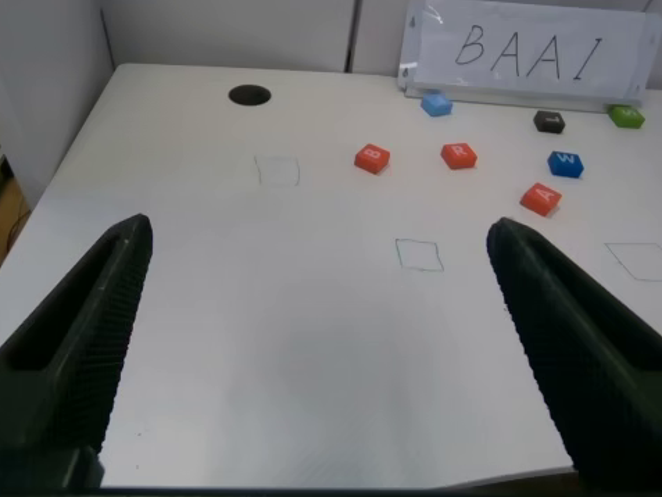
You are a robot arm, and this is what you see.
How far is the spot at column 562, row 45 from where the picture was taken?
approx. 64.9 centimetres
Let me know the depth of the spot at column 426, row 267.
approx. 42.9 centimetres
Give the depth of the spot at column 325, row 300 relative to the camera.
approx. 38.6 centimetres
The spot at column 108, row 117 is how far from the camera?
approx. 54.0 centimetres
